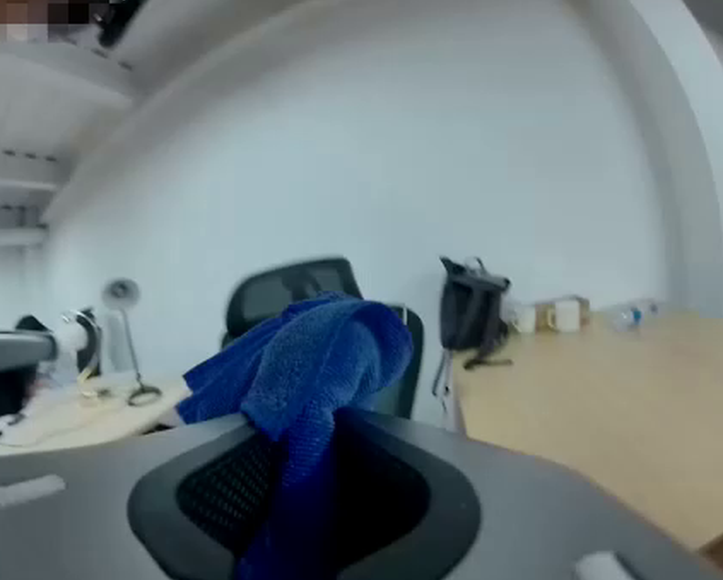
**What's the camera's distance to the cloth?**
9.3 centimetres.

